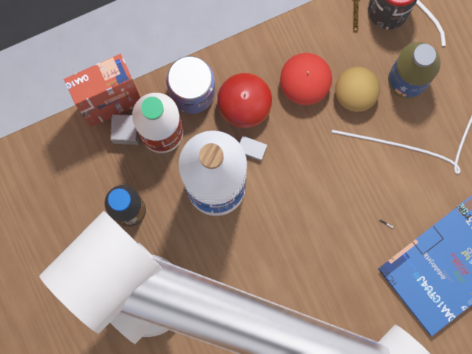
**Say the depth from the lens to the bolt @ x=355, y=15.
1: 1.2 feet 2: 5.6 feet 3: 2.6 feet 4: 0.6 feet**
2

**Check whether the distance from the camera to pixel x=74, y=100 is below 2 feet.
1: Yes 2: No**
2

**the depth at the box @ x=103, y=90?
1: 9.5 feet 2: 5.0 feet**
2

